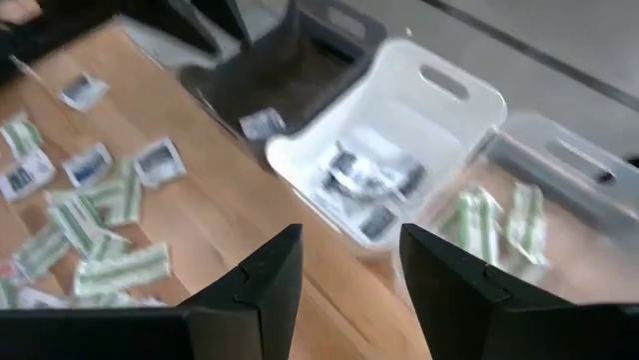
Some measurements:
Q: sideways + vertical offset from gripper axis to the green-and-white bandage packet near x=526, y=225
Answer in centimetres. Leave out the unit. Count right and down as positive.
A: (17.9, 9.2)
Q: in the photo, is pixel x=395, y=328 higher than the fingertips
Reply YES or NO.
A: NO
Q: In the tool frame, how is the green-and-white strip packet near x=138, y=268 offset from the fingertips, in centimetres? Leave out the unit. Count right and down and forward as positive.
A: (-19.6, 13.6, 16.8)
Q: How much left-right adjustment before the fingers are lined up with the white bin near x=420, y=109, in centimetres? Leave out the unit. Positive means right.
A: 9.8
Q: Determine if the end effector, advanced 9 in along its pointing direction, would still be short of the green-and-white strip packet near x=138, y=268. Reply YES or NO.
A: NO
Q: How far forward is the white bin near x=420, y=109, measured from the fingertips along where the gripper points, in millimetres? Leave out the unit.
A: 280
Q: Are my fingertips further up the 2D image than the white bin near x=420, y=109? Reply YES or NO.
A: NO
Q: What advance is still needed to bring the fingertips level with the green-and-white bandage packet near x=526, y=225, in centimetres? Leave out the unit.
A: 17.5
